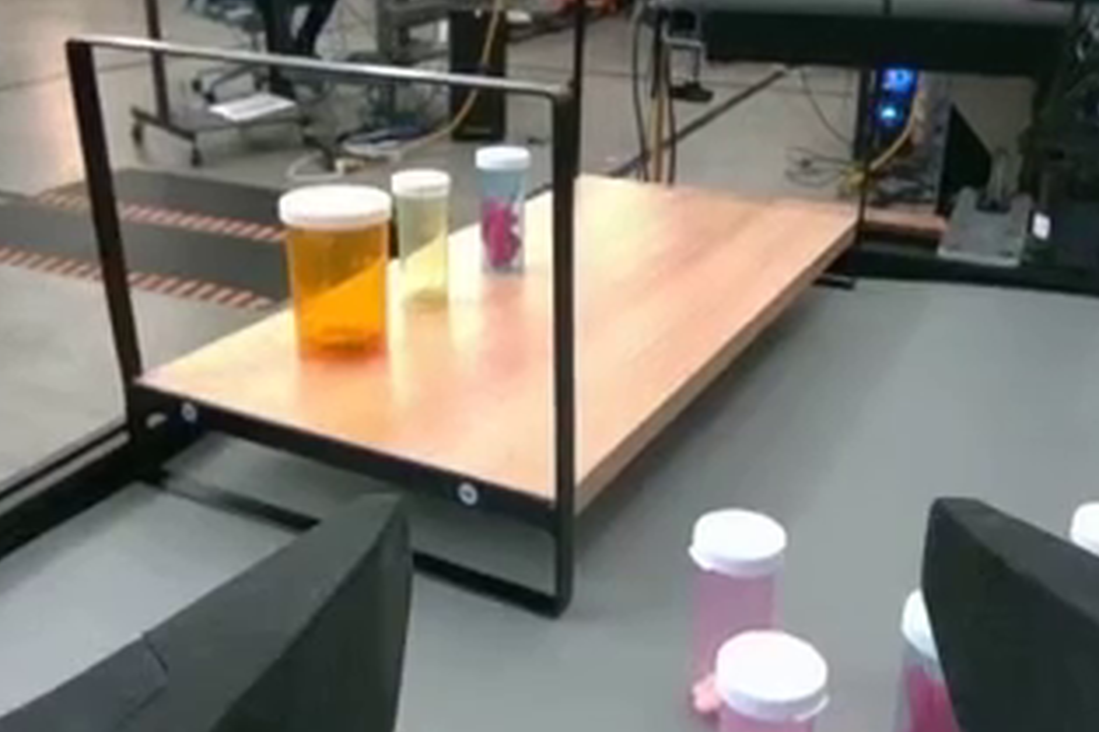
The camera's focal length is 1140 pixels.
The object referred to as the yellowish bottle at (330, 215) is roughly 2.8 inches long.
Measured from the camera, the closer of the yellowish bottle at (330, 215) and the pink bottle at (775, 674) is the pink bottle.
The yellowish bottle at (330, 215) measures 1.6 inches across.
